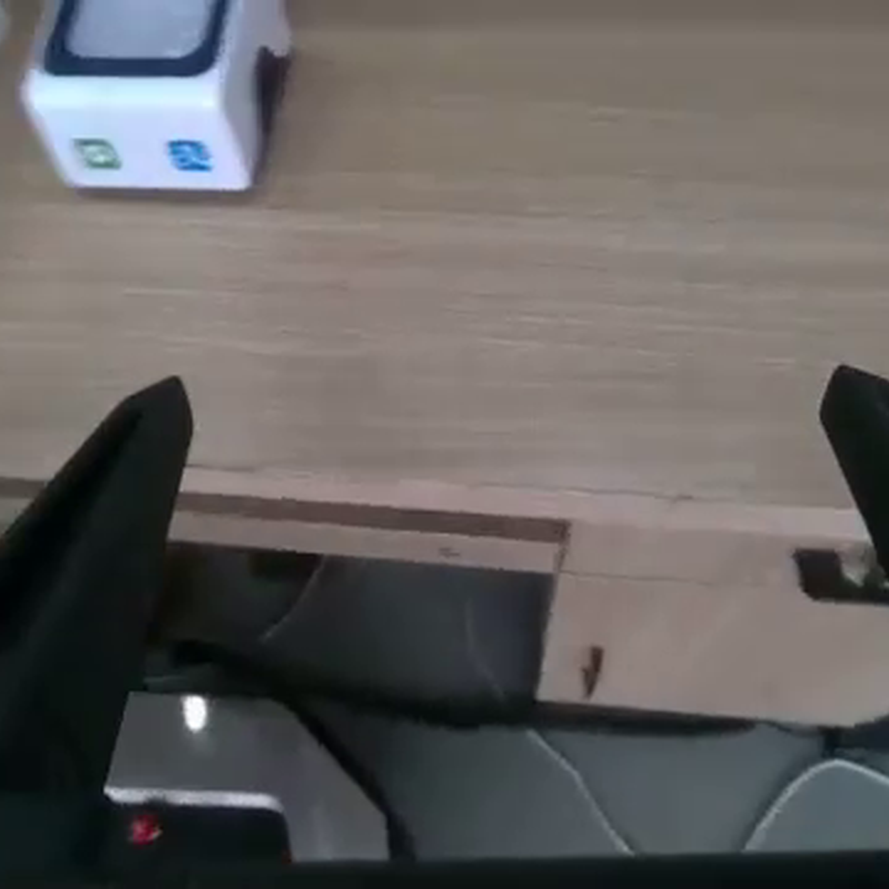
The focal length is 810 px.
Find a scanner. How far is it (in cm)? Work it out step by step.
Pixel: (156, 100)
Endpoints: (23, 96), (280, 96)
Size in pixels = 280 - 23 = 257 px
Physical size ≈ 10.8 cm
Depth = focal length × physical size / size in pixels = 810 × 10.8 / 257 = 34.0 cm
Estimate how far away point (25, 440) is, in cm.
31.4
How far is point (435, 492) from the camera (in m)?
0.32
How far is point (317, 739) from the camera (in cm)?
83.1
